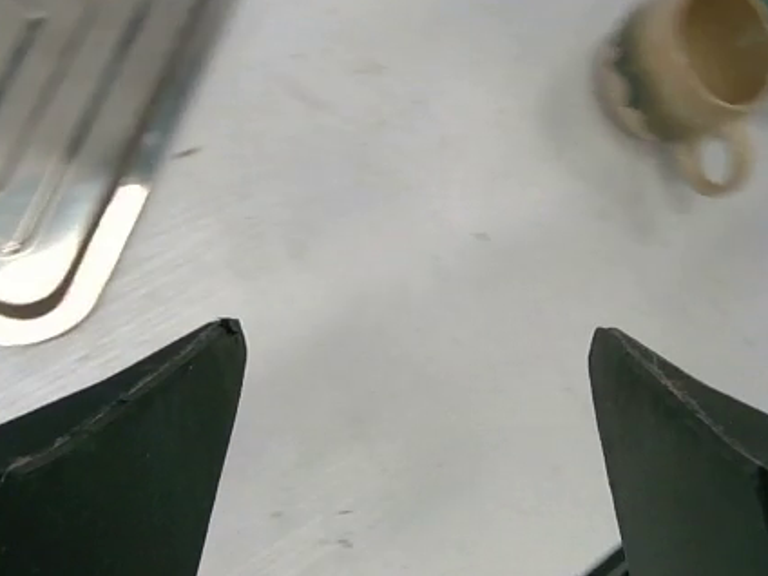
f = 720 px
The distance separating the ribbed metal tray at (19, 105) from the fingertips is 325 mm.
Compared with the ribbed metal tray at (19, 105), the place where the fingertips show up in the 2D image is lower.
